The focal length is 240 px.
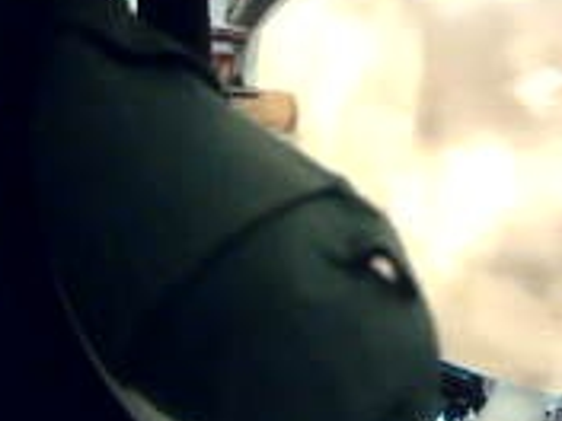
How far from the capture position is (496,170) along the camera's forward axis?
17.1cm

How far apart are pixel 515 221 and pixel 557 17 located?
0.22 meters

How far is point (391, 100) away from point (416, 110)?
5.1 centimetres

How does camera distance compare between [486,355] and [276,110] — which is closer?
[486,355]

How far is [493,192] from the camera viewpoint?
0.18 m

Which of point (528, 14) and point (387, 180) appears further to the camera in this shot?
point (387, 180)

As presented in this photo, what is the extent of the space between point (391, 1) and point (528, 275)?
1.398ft

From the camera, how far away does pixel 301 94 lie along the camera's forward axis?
54.9 cm

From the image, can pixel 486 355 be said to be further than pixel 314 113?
No

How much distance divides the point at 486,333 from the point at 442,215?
180 mm

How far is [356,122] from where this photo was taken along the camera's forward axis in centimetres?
37.7

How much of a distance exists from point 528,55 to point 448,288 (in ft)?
1.02

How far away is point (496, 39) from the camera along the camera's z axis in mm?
129

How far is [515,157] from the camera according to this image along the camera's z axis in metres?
0.15

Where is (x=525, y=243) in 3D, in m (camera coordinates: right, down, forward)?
(0.224, 0.055, 0.161)

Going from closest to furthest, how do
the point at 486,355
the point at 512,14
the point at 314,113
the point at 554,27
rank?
1. the point at 554,27
2. the point at 512,14
3. the point at 486,355
4. the point at 314,113

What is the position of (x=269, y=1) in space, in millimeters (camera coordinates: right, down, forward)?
(-480, -2184, 2394)

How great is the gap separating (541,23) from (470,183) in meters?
0.20

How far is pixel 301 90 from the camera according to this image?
54.8 centimetres

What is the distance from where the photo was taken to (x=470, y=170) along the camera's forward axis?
20.0cm

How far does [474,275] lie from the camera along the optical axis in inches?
9.16

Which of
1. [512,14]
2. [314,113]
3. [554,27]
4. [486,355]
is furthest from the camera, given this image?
[314,113]

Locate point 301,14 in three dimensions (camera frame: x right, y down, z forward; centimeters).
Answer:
(-1.5, -47.2, 53.6)
